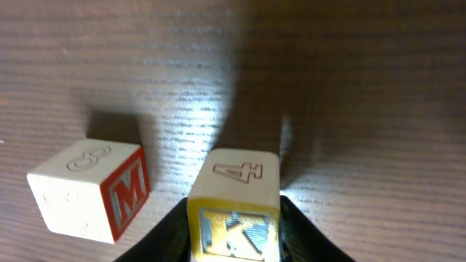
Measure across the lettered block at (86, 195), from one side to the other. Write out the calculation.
Real size: about 4.0 cm
Edges: (81, 237), (94, 140)
Size in pixels = sqrt((94 - 81)^2 + (237 - 140)^2) = 98 px
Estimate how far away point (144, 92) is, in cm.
9.6
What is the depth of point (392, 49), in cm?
7.4
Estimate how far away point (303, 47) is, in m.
0.078
